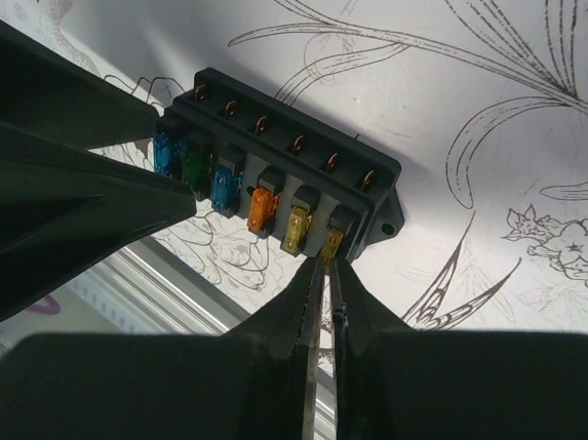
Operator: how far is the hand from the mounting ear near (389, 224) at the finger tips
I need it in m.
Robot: 0.036
